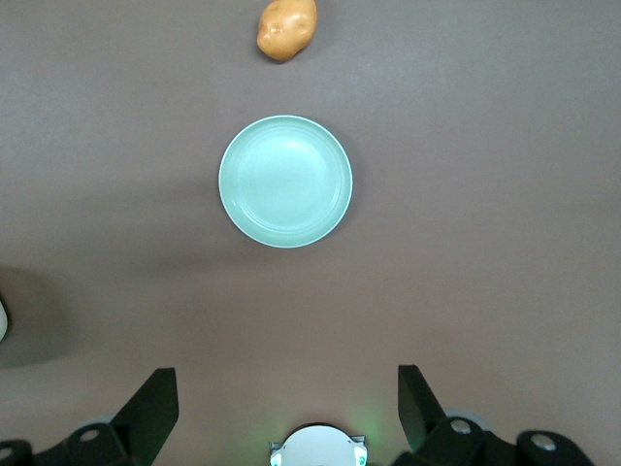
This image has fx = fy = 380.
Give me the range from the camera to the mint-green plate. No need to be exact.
56 cm

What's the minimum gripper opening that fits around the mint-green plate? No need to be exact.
20 cm

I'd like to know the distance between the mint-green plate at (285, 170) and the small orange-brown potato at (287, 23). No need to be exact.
19 cm

